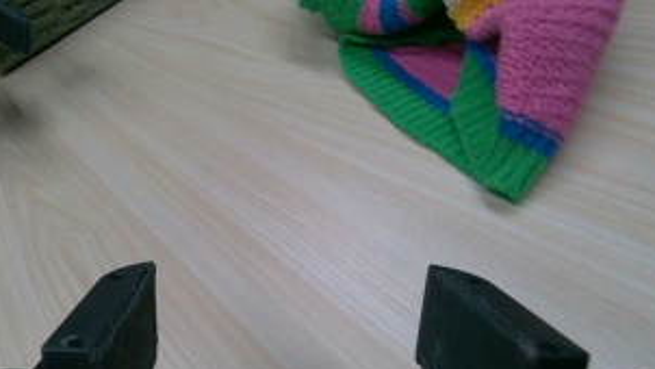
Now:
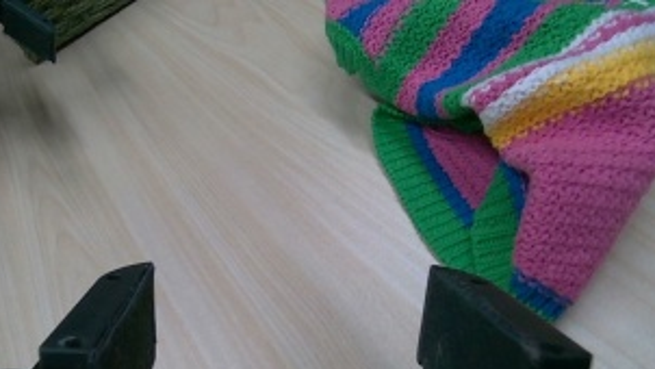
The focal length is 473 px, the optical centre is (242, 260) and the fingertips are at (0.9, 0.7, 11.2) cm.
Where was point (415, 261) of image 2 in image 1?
[403, 152]
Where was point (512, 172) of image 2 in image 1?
[481, 50]
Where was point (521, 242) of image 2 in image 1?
[502, 81]
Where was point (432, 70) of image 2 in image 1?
out of view
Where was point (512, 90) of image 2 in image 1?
out of view
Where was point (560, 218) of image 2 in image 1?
[536, 52]
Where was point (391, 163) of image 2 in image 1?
[362, 81]
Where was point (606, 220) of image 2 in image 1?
[579, 55]
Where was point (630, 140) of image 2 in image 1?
out of view
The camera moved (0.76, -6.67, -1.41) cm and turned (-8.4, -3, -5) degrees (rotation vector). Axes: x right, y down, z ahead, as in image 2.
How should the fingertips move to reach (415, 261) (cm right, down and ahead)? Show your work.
Match in image 1: (403, 152)
Lens distortion: small
Without the rotation = (403, 152) rotated by (8.4, 3, 5) degrees = (452, 90)
Shift in y = 90 - 261 = -171 px
Pixels from centre = 90 - 260 = -170 px
Depth = (focal length * move down - pixels from centre * move ahead) / shift = (473 * (-6.67) - (-170) * (-1.41)) / (-171) = (-3154.91 - 239.7) / (-171) = -3394.61 / (-171) = 19.9 cm
Right of the camera = (x - centre x) * depth / focal length = (415 - 242) * 19.9 / 473 = 7.3 cm
Down from the camera = (y - centre y) * depth / focal length = (261 - 260) * 19.9 / 473 = 0.0 cm
Offset = (right, down, depth) - fingertips = (7.3, 0.0, 19.9) - (0.9, 0.7, 11.2) = (6.4, -0.7, 8.7) cm
Is that point where the fingertips would close? no
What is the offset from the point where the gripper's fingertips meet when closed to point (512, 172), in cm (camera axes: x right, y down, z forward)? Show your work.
Match in image 1: (481, 50)
Lens distortion: small
Without the rotation = (481, 50) rotated by (8.4, 3, 5) degrees = (557, -22)
Shift in y = -22 - 172 = -194 px
Pixels from centre = -22 - 260 = -282 px
Depth = (focal length * move down - pixels from centre * move ahead) / shift = (473 * (-6.67) - (-282) * (-1.41)) / (-194) = (-3154.91 - 397.62) / (-194) = -3552.53 / (-194) = 18.3 cm
Right of the camera ~ 10.6 cm
Down from the camera ~ -3.4 cm
Offset = (right, down, depth) - fingertips = (10.6, -3.4, 18.3) - (0.9, 0.7, 11.2) = (9.7, -4.1, 7.1) cm
Is that point where the fingertips would close? no
